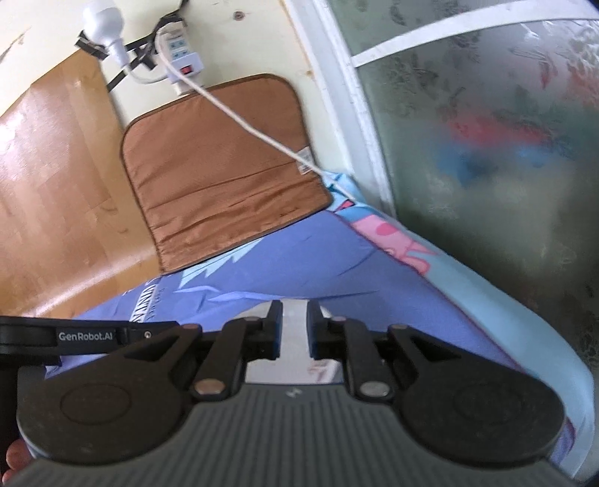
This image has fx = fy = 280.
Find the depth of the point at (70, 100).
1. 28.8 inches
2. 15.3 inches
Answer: 2
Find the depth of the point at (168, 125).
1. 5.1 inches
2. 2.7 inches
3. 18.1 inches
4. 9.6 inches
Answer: 3
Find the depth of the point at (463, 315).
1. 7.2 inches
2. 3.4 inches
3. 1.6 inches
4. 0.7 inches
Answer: 1
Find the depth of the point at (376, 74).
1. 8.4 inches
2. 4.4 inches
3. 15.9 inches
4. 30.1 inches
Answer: 3
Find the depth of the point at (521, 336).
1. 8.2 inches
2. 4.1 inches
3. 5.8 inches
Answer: 3
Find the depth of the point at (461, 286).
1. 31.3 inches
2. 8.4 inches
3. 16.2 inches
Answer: 2
